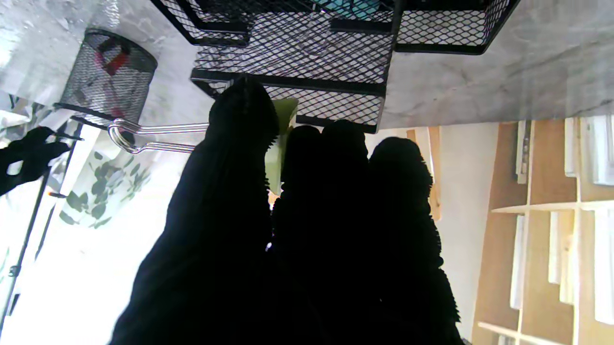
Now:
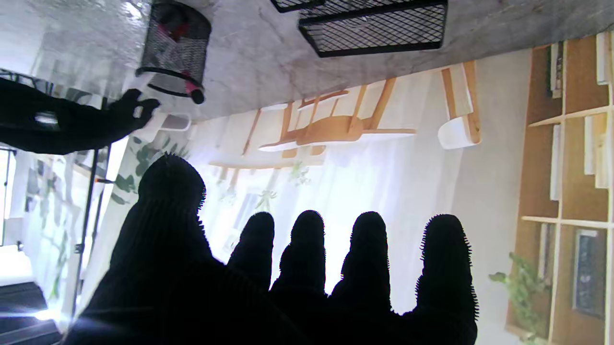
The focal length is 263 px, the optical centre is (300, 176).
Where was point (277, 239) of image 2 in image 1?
hidden
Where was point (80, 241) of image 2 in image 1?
[17, 263]
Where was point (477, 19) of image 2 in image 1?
[440, 90]
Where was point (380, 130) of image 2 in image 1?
hidden
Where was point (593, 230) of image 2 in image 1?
out of view
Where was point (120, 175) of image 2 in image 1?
[73, 192]
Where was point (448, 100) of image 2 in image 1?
hidden
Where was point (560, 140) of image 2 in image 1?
[523, 234]
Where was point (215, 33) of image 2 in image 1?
[161, 68]
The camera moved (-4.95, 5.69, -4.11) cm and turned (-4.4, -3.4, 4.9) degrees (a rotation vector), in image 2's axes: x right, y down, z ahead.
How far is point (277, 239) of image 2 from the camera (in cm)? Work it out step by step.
In image 1: hidden, so can't triangulate
Depth by eye ≈ 51.1 cm
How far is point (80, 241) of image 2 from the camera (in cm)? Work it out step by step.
In image 1: (17, 263)
Lens distortion: too large to triangulate
Depth by eye ≈ 106.7 cm
